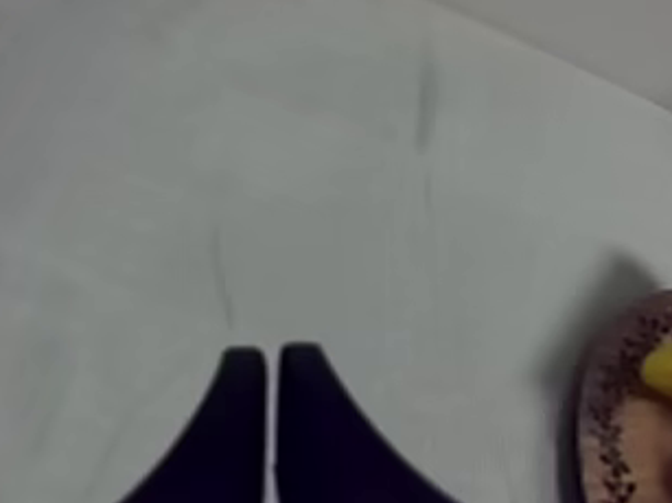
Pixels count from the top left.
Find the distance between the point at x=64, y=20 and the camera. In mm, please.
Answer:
474 mm
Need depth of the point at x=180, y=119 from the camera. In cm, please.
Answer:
44.8 cm
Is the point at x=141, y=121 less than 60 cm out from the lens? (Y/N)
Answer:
Y
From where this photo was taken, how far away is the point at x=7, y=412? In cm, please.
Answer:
30.0 cm
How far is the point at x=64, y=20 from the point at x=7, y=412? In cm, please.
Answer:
26.8 cm
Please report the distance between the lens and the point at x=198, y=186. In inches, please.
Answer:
16.4 in
